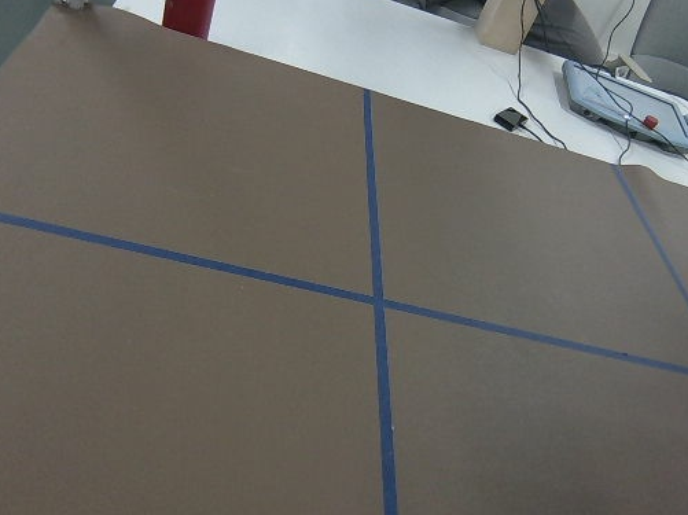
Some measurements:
<question>Point column 565, row 304 vs point column 618, row 128, which is nearer the lens?
(1) point column 618, row 128
(2) point column 565, row 304</question>
<answer>2</answer>
<question>please estimate depth for point column 374, row 302
(1) 0.320 m
(2) 0.581 m</question>
<answer>2</answer>
<question>Point column 544, row 133 is how far from the camera?
(1) 1.203 m
(2) 1.790 m</question>
<answer>1</answer>
<question>Find the distance between point column 151, row 254 and the camera.
(1) 0.539 m
(2) 0.338 m</question>
<answer>1</answer>
<question>Which one is less deep in the scene, point column 275, row 418 or point column 319, row 157?
(1) point column 275, row 418
(2) point column 319, row 157</question>
<answer>1</answer>
<question>Kindly provide the distance between point column 374, row 302 and point column 544, row 133.
(1) 1.528 m
(2) 0.770 m</question>
<answer>2</answer>
<question>Kindly provide the distance between point column 319, row 157 and point column 151, row 254.
(1) 0.142 m
(2) 0.246 m</question>
<answer>2</answer>
